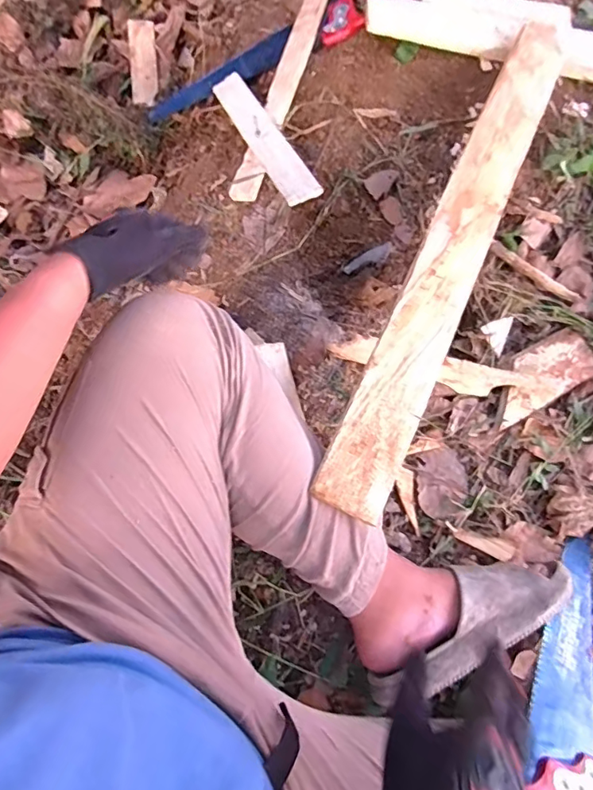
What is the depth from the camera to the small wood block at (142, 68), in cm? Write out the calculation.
Edge pixels: (139, 19), (146, 106)
Real size parallel to the image plane ≈ 17.8 cm
Apparent size = √((146 - 139)² + (106 - 19)²) = 87 px
Focal length ≈ 500 px
Depth = focal length × real size / apparent size = 500 × 17.8 / 87 = 102.3 cm
